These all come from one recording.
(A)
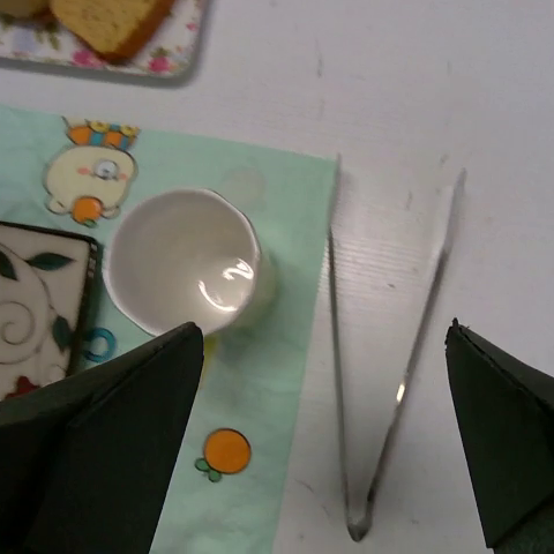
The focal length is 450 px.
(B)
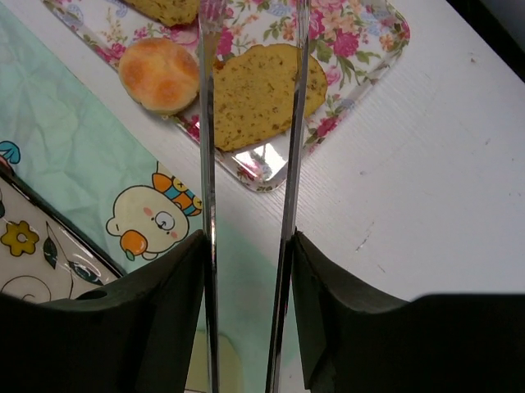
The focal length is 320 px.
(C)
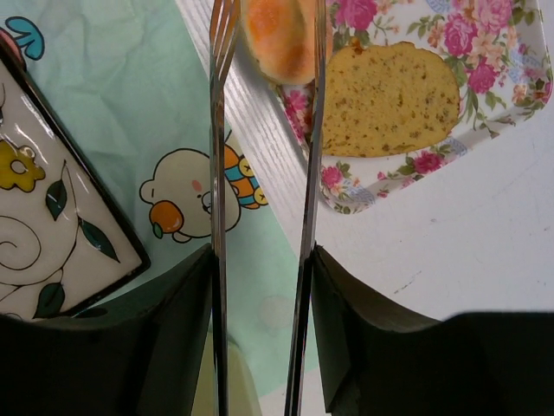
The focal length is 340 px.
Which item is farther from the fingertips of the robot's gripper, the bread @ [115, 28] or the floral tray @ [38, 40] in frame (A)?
floral tray

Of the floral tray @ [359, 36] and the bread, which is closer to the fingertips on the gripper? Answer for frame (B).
bread

